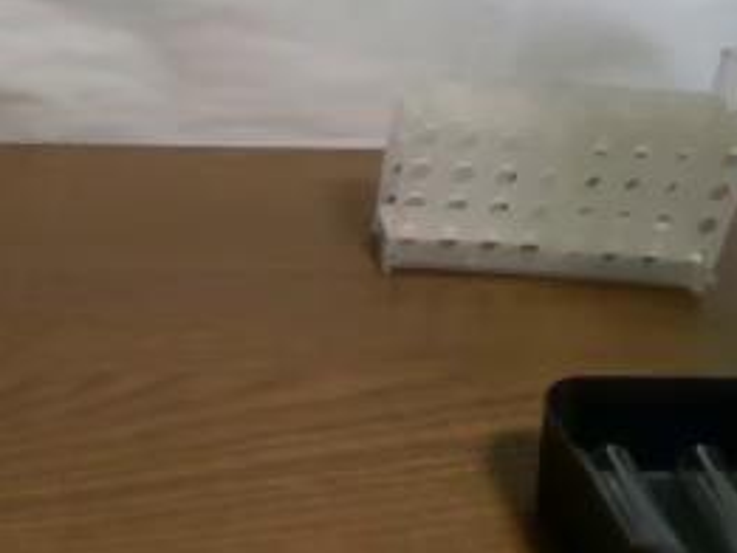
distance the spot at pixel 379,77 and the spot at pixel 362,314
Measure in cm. 22.5 cm.
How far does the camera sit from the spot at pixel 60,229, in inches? 19.9 in.
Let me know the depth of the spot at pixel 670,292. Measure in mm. 547 mm.
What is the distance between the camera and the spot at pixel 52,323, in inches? 16.7 in.
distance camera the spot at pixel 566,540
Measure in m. 0.347 m.
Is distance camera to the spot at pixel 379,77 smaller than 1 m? Yes.
